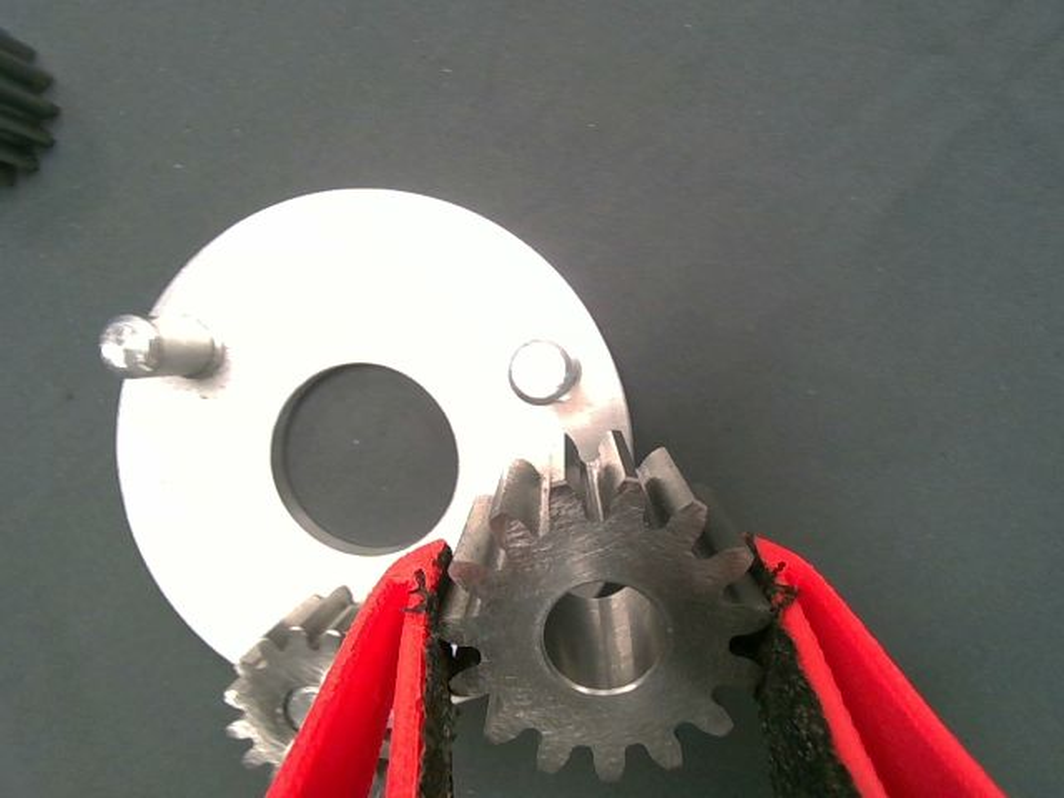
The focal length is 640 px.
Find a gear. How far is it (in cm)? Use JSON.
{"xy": [600, 599], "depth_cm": 9.6}
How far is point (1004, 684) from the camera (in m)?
0.160
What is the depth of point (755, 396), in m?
0.160
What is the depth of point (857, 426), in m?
0.158
